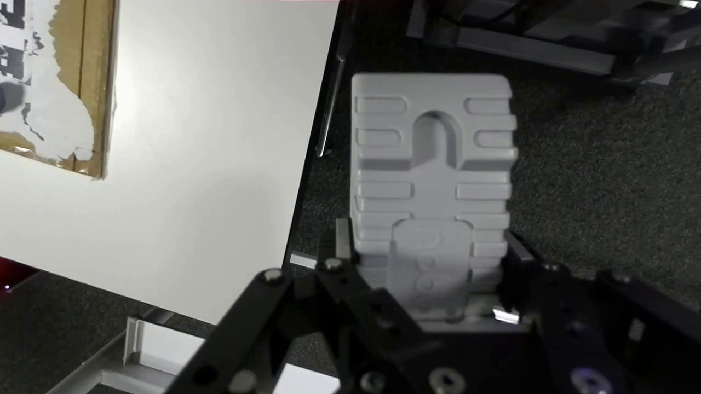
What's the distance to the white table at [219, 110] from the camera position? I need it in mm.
336

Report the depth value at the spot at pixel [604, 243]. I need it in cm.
103.4

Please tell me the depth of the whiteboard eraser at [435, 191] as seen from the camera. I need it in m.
0.135

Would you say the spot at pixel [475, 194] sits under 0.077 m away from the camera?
Nope.

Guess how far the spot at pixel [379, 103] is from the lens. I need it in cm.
13.1

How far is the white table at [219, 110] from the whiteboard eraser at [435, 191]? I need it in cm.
25.9

